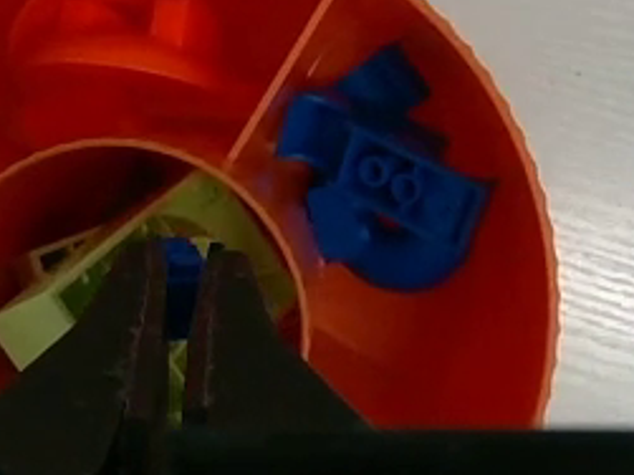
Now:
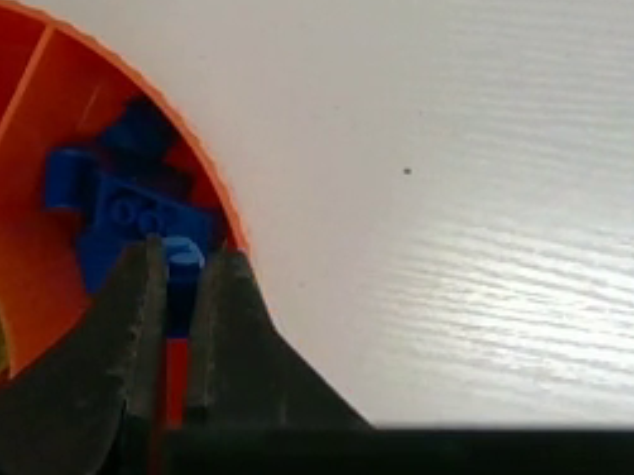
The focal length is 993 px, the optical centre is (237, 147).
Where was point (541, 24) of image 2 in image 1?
out of view
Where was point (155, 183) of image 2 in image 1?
[410, 143]
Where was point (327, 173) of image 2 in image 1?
[559, 145]
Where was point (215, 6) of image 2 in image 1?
out of view
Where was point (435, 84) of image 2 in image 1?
out of view
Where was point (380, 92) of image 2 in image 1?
[628, 62]
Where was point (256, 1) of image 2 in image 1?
out of view
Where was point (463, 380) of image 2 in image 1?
out of view
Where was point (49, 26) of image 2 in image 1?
out of view
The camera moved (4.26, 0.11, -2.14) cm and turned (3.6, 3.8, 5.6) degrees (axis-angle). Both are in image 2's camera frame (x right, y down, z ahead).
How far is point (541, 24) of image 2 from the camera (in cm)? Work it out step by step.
Match in image 1: out of view, so can't triangulate
Depth by eye ≈ 28.9 cm
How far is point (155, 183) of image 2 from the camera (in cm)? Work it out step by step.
Match in image 1: (410, 143)
Lens distortion: small
With the camera's turn undone = (410, 143) rotated by (-3.6, -3.8, -5.6) degrees = (345, 192)
Disparity in x = 345 − 155 = 190 px
Pixels from centre = 345 − 237 = 108 px
Depth = (focal length × move right − pixels from centre × move ahead) ÷ disparity = (993 × 4.26 − 108 × (-2.14)) ÷ 190 = (4230.18 − (-231.12)) ÷ 190 = 4461.3 ÷ 190 = 23.5 cm
